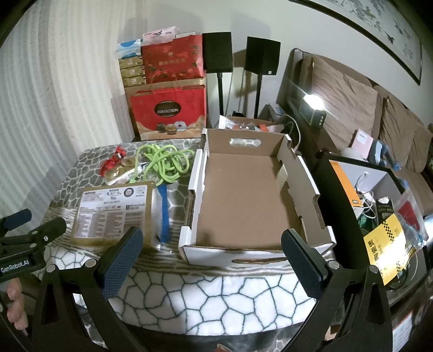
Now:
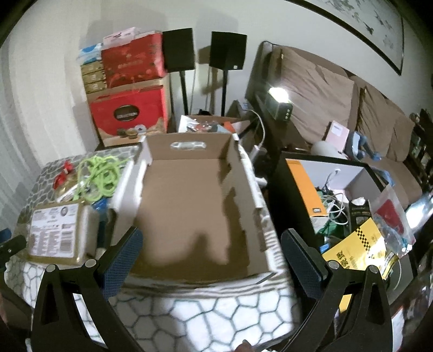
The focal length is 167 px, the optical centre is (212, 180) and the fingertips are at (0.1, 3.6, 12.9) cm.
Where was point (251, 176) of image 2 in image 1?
[307, 170]
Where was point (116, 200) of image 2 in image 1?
[194, 183]
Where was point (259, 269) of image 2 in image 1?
[321, 243]
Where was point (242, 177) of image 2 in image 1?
[298, 171]
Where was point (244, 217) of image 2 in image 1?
[299, 205]
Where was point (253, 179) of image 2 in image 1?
[309, 173]
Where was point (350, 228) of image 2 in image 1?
[377, 222]
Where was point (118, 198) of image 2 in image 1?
[195, 181]
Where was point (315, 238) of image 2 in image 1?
[357, 222]
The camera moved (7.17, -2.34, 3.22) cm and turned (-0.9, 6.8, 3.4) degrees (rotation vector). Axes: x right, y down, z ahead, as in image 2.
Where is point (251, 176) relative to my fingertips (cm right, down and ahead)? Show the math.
Same point in image 1: (307, 170)
Lens distortion: too large to triangulate
Estimated depth: about 22.5 cm
Right of the camera = (x - centre x) * depth / focal length = (251 - 212) * 22.5 / 167 = 5.3 cm
Down from the camera = (y - centre y) * depth / focal length = (176 - 180) * 22.5 / 167 = -0.5 cm
Offset = (right, down, depth) - fingertips = (5.3, -0.5, 22.5) - (0.1, 3.6, 12.9) = (5.2, -4.1, 9.6) cm
Between the fingers? no
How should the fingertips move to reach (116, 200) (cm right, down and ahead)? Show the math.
Same point in image 1: (194, 183)
Lens distortion: too large to triangulate
Estimated depth: about 18.5 cm
Right of the camera: about -12.1 cm
Down from the camera: about 2.6 cm
Offset = (right, down, depth) - fingertips = (-12.1, 2.6, 18.5) - (0.1, 3.6, 12.9) = (-12.2, -1.0, 5.6) cm
Between the fingers? no
